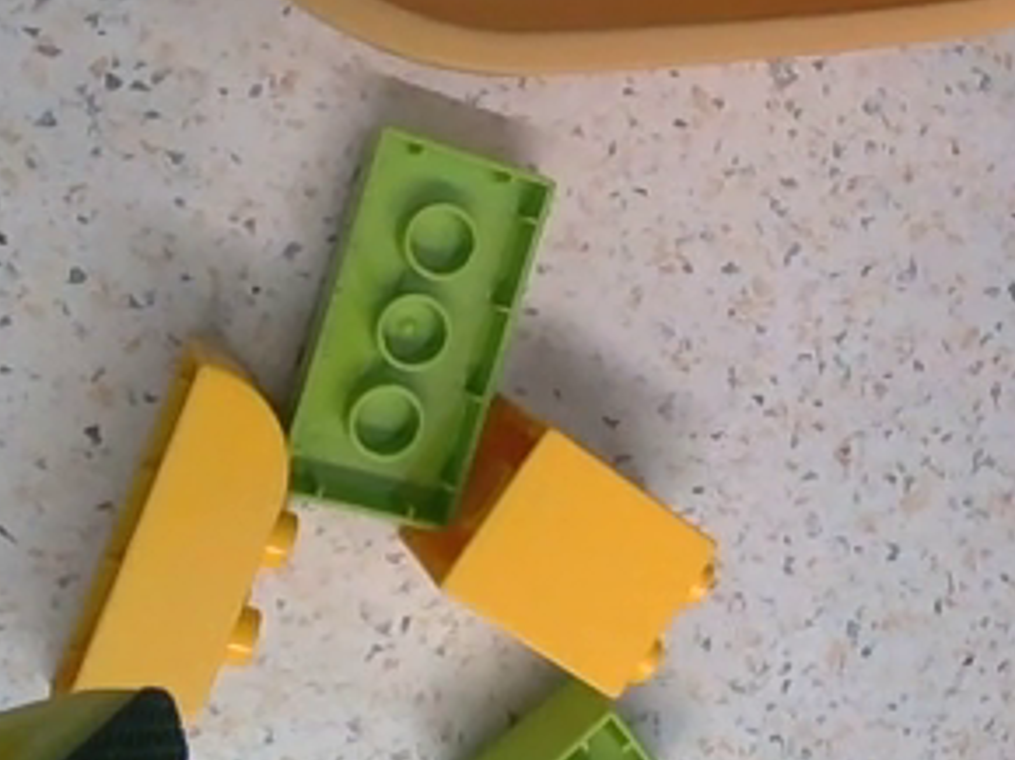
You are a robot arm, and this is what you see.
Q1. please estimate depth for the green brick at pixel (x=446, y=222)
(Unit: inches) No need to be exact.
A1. 9 in

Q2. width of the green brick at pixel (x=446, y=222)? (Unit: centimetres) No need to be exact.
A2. 3 cm

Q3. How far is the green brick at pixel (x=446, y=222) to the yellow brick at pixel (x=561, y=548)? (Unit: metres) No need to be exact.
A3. 0.06 m

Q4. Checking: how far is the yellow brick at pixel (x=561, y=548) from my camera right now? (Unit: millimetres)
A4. 223 mm

